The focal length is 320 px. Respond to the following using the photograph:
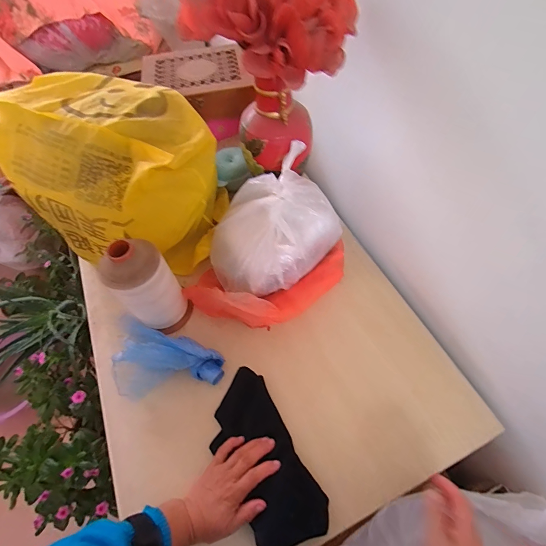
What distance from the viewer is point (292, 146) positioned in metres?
0.59

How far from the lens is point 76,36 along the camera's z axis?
118.2 cm

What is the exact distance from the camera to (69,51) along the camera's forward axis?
1.23m

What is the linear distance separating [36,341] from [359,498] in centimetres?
92.5

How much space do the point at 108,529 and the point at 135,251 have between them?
352 mm

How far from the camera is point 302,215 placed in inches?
22.97

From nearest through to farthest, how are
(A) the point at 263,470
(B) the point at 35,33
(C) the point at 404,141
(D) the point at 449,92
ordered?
(A) the point at 263,470 < (D) the point at 449,92 < (C) the point at 404,141 < (B) the point at 35,33

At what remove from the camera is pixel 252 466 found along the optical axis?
465mm

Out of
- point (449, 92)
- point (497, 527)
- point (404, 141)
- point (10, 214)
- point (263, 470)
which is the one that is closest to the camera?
point (263, 470)

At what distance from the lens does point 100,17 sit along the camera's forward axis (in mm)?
1164

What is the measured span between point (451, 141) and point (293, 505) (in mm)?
694

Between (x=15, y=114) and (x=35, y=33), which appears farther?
(x=35, y=33)

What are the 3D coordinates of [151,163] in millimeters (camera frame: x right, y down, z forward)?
(-187, -169, 494)

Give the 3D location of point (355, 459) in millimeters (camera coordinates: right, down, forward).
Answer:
(132, 298, 510)

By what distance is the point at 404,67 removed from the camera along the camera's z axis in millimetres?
645

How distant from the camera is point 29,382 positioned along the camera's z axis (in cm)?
84.7

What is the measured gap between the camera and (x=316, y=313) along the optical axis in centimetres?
61.7

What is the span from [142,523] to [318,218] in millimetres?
518

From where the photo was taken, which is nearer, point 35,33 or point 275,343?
point 275,343

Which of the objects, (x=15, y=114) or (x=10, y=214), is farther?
(x=10, y=214)

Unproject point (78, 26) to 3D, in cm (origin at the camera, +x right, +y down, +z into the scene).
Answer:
(-70.2, -88.7, 115.3)

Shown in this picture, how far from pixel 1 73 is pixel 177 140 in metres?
1.29

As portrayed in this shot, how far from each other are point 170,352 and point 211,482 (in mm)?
207
